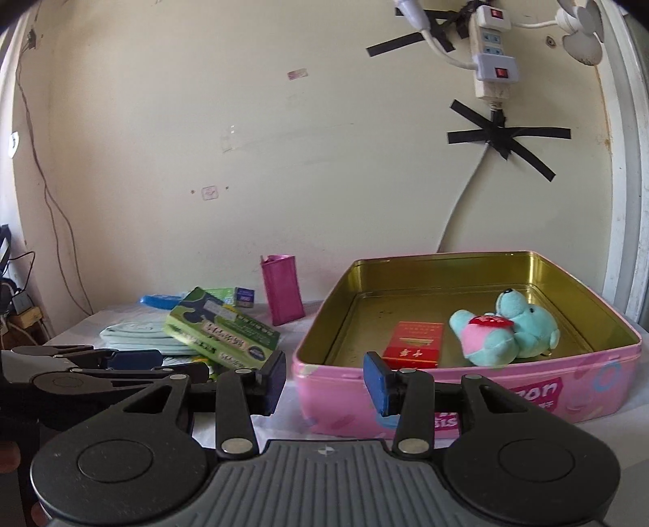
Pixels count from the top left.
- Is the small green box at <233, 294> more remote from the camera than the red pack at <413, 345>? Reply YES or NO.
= YES
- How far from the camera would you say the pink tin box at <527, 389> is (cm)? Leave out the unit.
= 16.8
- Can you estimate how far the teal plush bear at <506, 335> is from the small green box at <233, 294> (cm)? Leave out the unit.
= 36.8
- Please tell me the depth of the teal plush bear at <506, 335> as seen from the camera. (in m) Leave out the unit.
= 0.230
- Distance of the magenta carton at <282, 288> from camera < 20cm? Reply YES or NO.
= NO
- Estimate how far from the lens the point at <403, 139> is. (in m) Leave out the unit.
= 0.403
